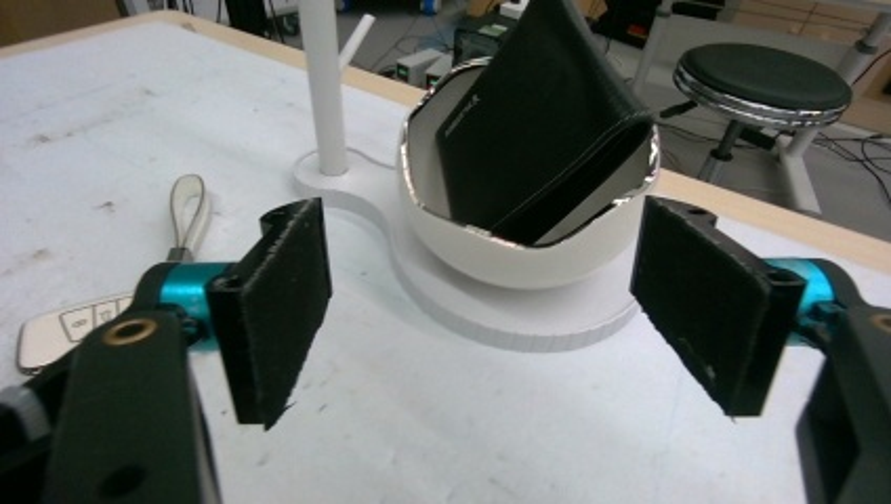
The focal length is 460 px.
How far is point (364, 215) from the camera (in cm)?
31.2
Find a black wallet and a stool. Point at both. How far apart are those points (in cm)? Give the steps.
Black wallet: pixel (549, 122), depth: about 20.5 cm
Stool: pixel (768, 89), depth: about 84.8 cm
Difference across the image: about 60.9 cm
Depth difference = 84.8 - 20.5 = 64.3 cm
Total distance = sqrt(difference across the image^2 + depth difference^2) = sqrt(60.9^2 + 64.3^2) = 88.6 cm
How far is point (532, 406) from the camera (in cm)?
21.7
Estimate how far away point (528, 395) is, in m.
0.221
